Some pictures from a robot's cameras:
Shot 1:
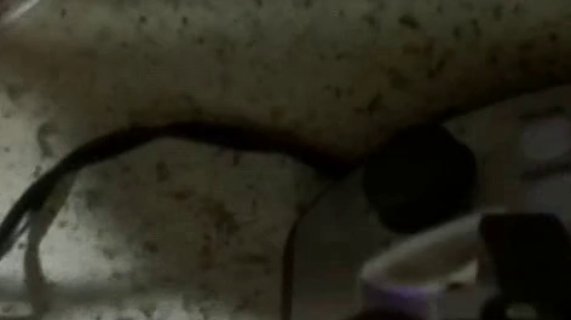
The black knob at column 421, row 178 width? About 2.9 cm.
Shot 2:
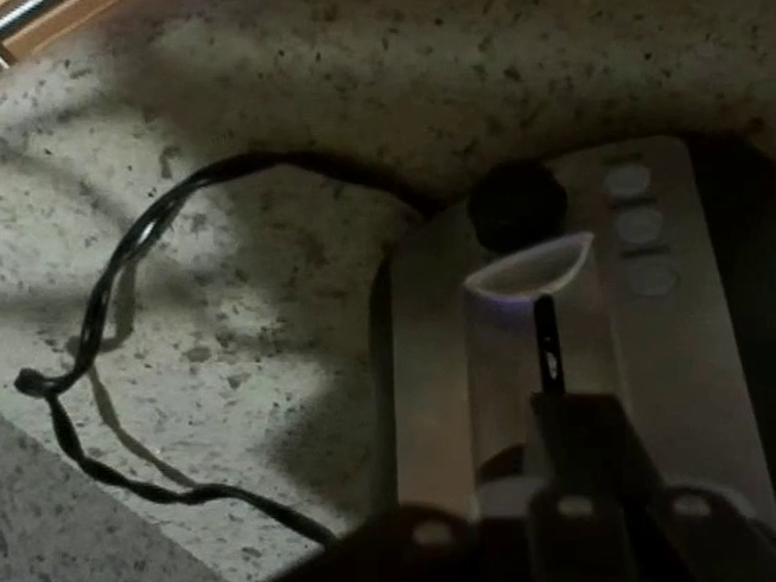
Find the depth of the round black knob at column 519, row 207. About 29.7 cm.
